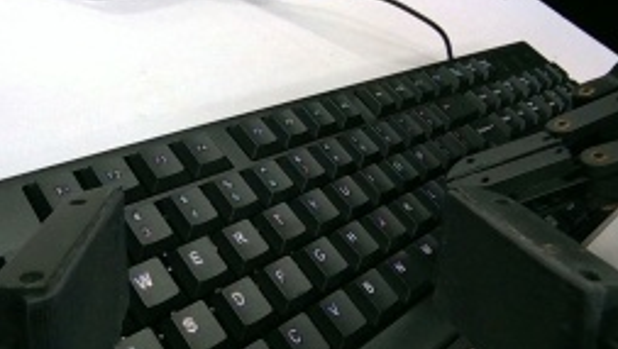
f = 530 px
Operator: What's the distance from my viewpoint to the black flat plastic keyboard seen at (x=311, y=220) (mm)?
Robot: ~201 mm
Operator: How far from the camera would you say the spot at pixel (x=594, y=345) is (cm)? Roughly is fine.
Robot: ~7 cm
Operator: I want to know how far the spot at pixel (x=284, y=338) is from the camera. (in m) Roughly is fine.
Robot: ~0.16 m
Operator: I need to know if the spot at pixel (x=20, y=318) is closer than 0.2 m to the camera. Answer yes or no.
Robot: yes
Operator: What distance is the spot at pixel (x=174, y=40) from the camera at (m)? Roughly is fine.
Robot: ~0.28 m
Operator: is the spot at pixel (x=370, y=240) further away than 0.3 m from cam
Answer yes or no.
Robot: no
